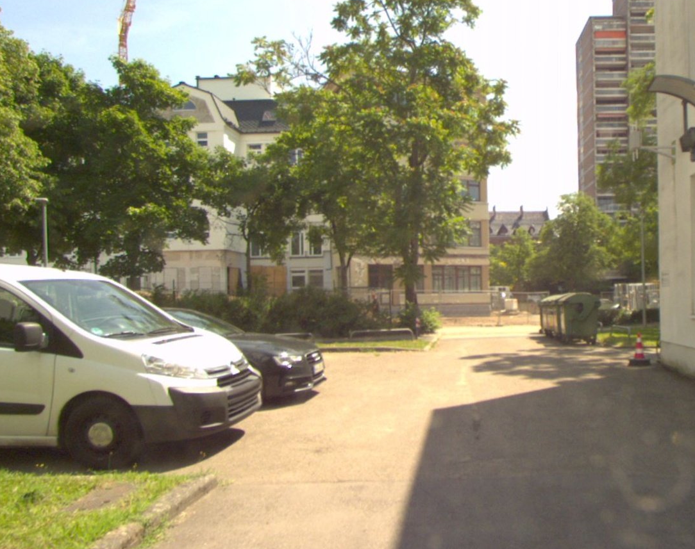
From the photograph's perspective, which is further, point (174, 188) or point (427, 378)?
point (174, 188)

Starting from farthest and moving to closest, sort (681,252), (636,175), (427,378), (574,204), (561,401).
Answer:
(574,204)
(636,175)
(427,378)
(681,252)
(561,401)

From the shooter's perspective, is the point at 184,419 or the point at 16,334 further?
the point at 16,334

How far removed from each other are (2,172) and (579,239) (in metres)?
51.8

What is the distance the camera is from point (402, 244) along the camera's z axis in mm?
20190

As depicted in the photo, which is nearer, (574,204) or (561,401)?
(561,401)

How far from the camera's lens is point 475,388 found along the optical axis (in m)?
9.48

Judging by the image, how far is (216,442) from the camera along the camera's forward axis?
5.70m

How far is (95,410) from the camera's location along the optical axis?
5443 millimetres

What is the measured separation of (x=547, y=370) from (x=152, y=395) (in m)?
7.86

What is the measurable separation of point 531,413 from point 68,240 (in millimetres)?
20268

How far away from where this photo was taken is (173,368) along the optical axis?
581 cm

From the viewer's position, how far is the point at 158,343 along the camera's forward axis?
6.54 metres

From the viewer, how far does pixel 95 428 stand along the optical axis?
547 cm

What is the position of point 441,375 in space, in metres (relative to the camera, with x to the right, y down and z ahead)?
(1.91, 1.96, 10.99)

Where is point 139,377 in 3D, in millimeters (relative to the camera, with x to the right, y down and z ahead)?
(-1722, 914, 5459)

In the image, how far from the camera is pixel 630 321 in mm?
24894

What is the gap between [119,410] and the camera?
5.43m

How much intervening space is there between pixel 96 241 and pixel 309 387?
580 inches

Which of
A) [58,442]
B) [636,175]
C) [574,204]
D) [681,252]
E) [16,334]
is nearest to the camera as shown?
[58,442]

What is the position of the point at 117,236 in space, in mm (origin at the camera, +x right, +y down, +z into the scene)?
(-7275, -1200, 21261)

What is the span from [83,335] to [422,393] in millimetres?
5247

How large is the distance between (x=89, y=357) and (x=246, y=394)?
149cm
